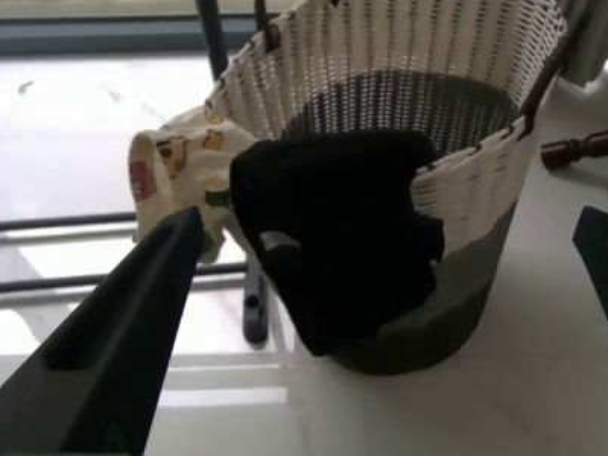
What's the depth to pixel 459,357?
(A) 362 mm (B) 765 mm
B
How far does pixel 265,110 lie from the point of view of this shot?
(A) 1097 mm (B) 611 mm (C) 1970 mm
B
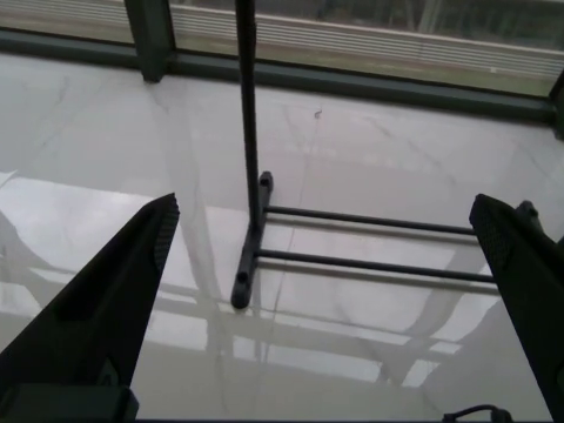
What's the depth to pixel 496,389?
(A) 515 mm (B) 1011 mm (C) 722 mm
C
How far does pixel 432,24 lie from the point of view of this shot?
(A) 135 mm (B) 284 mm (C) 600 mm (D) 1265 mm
D
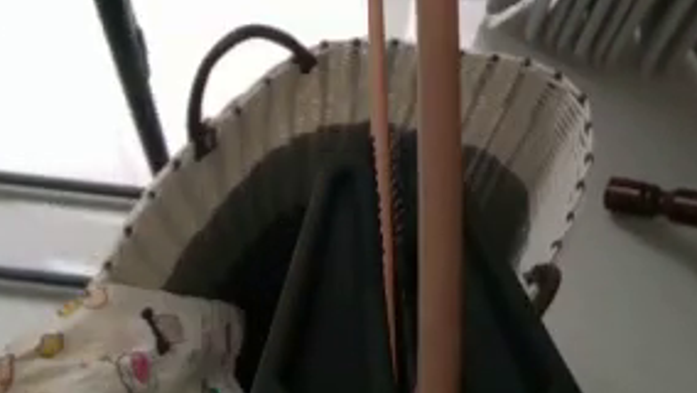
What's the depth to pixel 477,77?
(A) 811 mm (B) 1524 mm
A
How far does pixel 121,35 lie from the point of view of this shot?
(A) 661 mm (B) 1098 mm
A
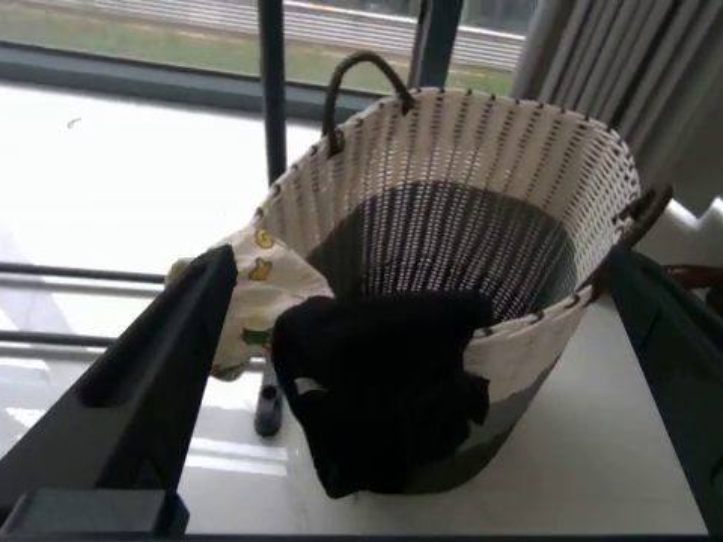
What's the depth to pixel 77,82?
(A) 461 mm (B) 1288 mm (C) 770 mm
B
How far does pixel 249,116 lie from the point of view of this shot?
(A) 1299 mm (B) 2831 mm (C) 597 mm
A
